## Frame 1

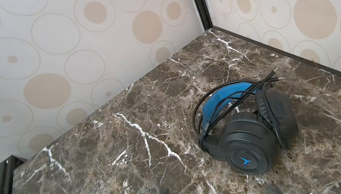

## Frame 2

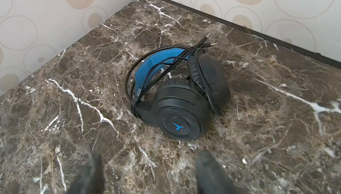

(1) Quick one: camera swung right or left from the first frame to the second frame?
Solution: Right.
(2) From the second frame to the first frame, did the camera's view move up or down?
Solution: Up.
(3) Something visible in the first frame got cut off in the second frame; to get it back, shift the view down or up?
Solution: Up.
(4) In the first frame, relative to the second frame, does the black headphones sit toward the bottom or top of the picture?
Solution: Bottom.
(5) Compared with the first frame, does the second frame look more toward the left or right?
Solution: Right.
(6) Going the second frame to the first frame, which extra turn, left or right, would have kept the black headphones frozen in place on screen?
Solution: Right.
